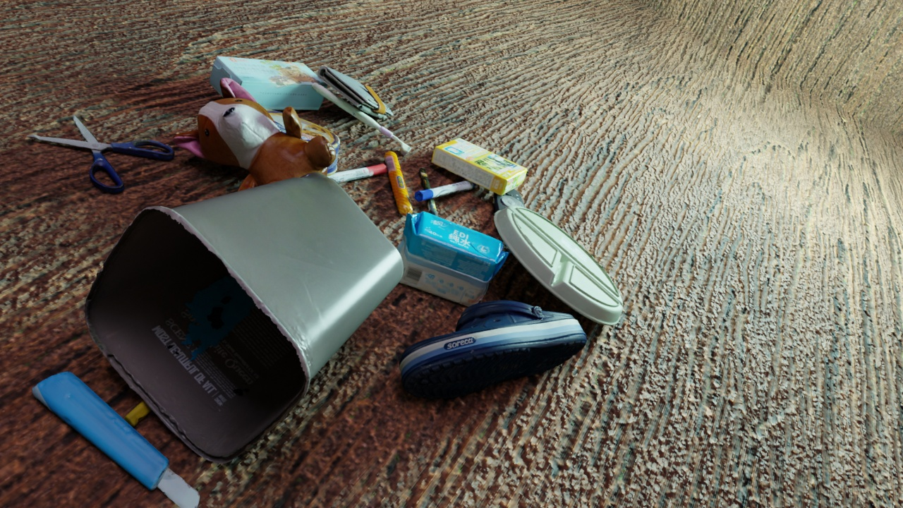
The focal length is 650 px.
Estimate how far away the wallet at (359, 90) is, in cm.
110.0
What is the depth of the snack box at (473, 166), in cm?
108.5
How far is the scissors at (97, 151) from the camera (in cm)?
84.0
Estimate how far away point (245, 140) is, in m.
0.789
